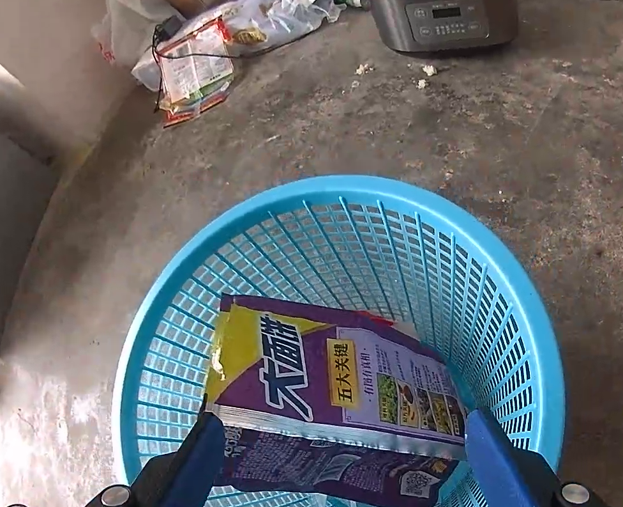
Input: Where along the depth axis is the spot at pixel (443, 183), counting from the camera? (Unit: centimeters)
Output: About 45.0 centimeters
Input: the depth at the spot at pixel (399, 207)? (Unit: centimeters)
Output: About 20.3 centimeters
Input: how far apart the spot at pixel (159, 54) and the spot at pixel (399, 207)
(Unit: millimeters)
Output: About 876 millimeters
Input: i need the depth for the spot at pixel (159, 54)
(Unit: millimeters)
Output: About 818 millimeters
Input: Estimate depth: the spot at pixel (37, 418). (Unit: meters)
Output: About 0.592 meters
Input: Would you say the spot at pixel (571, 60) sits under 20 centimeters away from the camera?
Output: No
